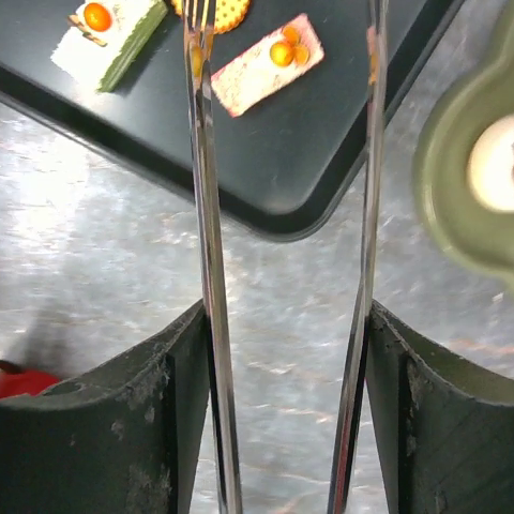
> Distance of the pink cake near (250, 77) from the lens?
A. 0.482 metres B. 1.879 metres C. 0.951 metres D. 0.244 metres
D. 0.244 metres
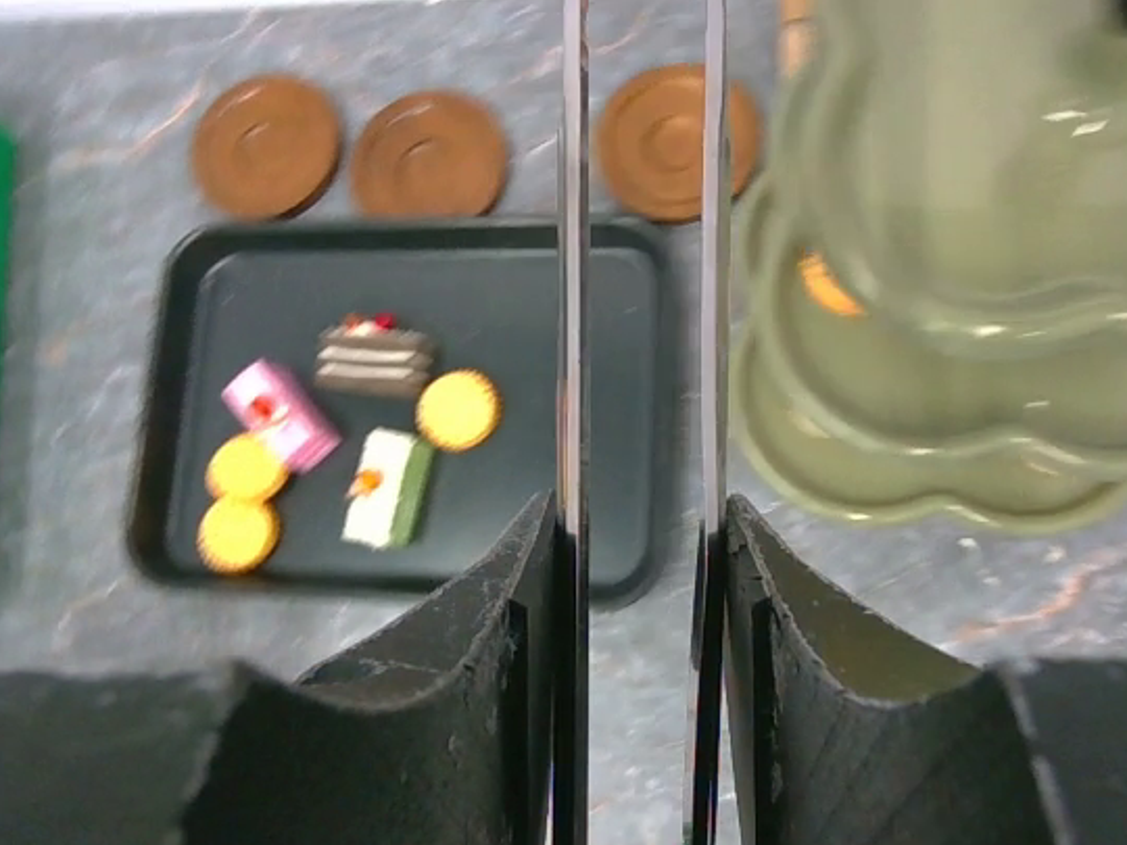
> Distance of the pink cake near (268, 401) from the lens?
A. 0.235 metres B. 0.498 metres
B. 0.498 metres
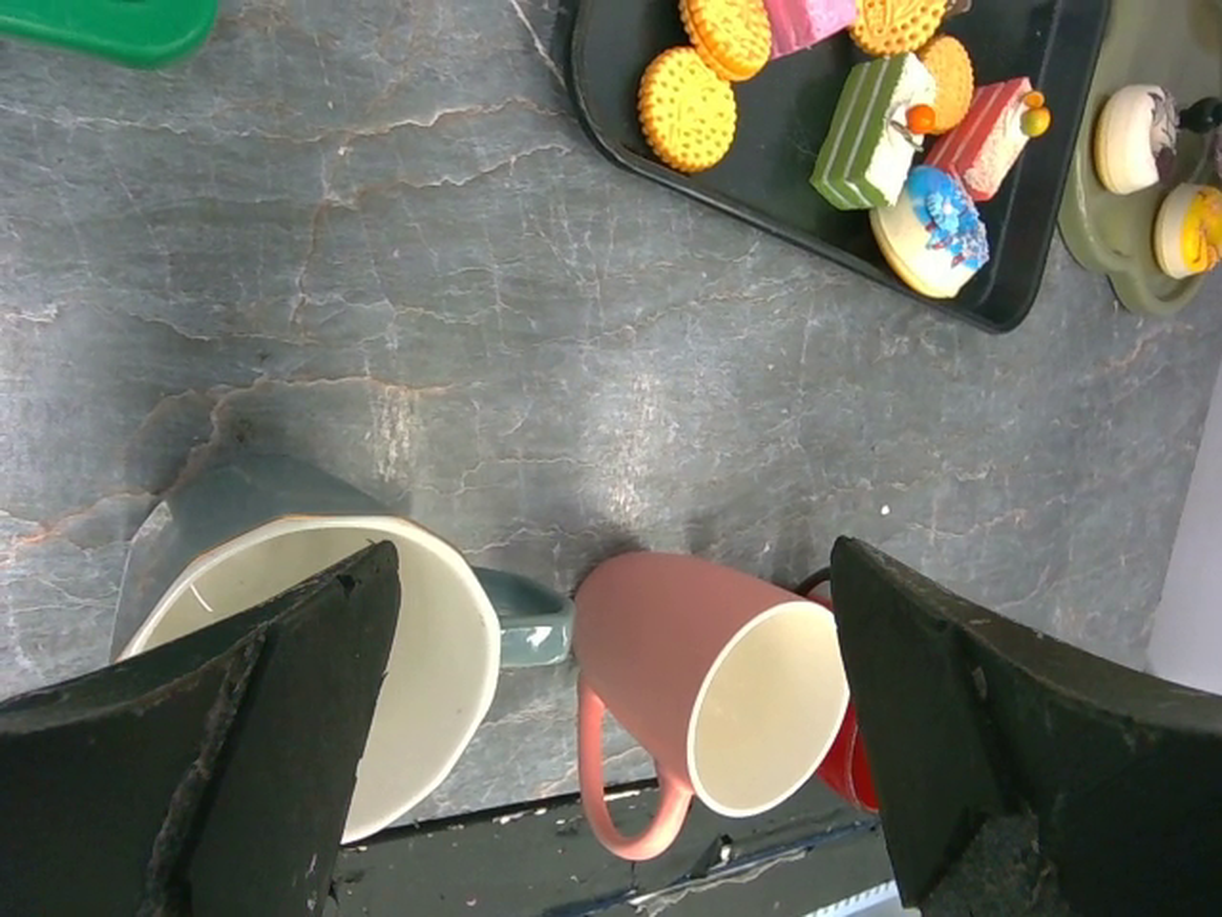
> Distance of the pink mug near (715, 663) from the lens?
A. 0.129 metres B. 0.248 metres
B. 0.248 metres
